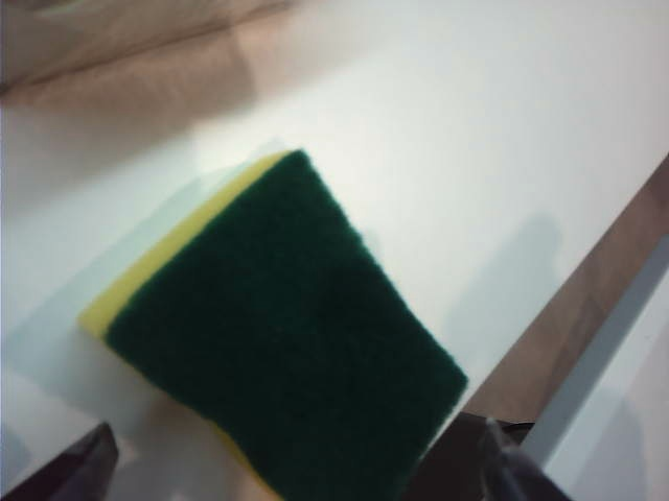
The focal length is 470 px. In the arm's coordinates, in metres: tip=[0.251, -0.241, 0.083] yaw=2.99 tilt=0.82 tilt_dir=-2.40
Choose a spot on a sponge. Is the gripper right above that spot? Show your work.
Sponge: pixel (261, 313)
Where the gripper would land: (242, 411)
Error right in the picture: about 0.003 m
Error up in the picture: about 0.025 m
Picture right, in the arm's axes = (cos(yaw), sin(yaw)) = (cos(2.99), sin(2.99)) = (-0.989, 0.151)
Picture up, in the arm's axes = (-sin(yaw), cos(yaw)) = (-0.151, -0.989)
Move = error right * picture right + error up * picture up = 0.003 * (-0.989, 0.151) + 0.025 * (-0.151, -0.989) = (-0.007, -0.024) m
Goal = tip + move = (0.251, -0.241) + (-0.007, -0.024) = (0.244, -0.265) m
Distance to move = sqrt((-0.007)^2 + (-0.024)^2) = 0.025 m
Lined up (within 0.02 m)? 0.025 >= 0.02, so no
